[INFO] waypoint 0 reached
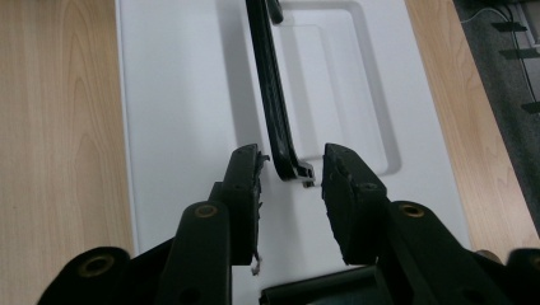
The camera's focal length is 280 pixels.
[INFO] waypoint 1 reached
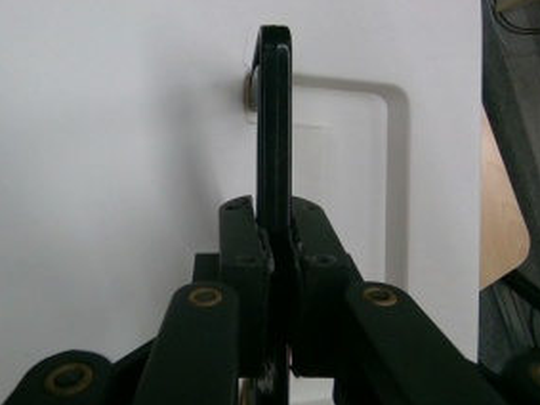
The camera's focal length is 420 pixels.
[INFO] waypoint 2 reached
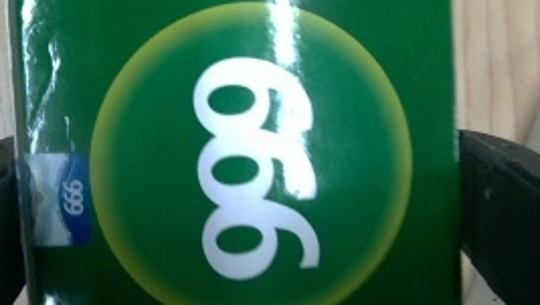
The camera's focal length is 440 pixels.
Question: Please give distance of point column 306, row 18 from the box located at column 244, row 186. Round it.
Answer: About 0.03 m, straight-line.

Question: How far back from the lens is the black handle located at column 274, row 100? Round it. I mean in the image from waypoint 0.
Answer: Maybe 0.14 m.

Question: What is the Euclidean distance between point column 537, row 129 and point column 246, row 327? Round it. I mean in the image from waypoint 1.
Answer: It comes to 1.59 m.

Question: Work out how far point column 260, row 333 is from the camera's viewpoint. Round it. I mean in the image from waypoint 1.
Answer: It's about 0.08 m away.

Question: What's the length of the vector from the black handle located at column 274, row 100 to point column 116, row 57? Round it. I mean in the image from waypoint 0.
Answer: Looks like 0.23 m.

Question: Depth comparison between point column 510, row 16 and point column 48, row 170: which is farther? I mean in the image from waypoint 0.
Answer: It's point column 510, row 16.

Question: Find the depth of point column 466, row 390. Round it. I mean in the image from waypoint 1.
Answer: Maybe 0.05 m.

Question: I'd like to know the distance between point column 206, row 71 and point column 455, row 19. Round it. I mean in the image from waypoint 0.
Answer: I'd say 0.39 m.

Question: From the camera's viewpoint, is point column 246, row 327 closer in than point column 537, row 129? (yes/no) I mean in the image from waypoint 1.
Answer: Yes.

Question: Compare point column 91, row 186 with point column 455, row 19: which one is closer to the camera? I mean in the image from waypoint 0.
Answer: Pretty sure it's point column 91, row 186.

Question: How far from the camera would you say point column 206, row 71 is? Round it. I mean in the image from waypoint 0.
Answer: I'd estimate 0.15 m.

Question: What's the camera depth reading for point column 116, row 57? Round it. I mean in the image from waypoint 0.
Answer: About 0.29 m.

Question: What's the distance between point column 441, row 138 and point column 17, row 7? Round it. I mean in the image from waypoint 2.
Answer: I get 0.07 m.

